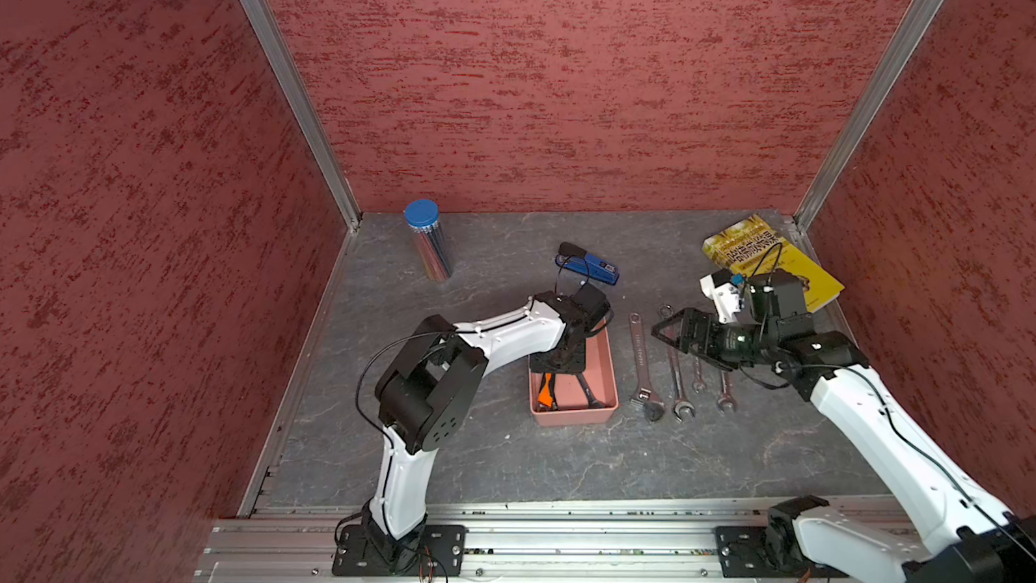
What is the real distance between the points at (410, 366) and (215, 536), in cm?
57.5
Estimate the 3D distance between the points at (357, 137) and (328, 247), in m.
0.28
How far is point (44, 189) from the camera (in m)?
0.52
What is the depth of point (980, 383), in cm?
75.2
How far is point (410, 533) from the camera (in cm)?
64.6
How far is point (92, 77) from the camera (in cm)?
56.9
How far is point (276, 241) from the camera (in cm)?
94.0
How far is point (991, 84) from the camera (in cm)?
73.5
